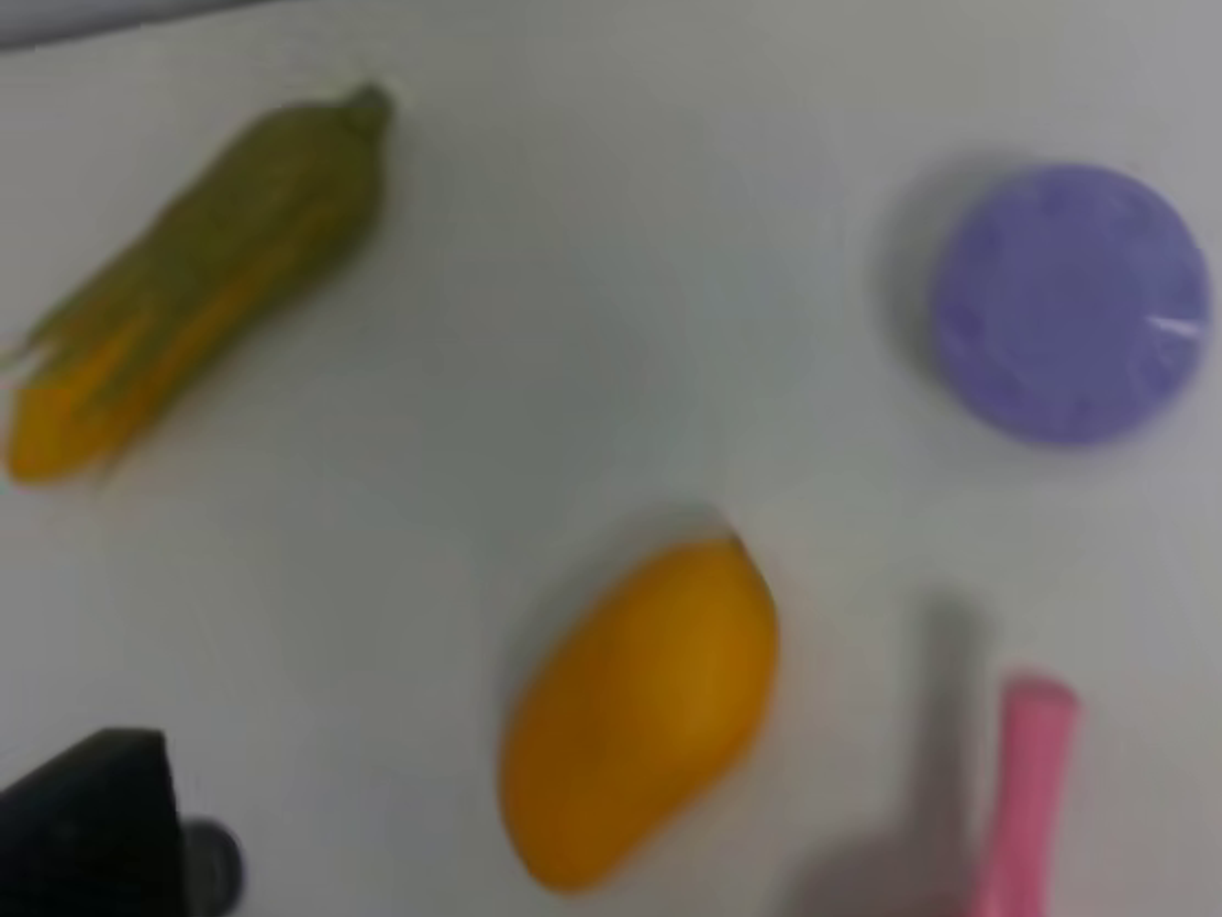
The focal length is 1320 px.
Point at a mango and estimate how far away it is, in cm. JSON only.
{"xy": [642, 713], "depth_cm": 39.5}
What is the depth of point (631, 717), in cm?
39.6
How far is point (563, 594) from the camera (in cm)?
46.2
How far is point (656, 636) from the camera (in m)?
0.398
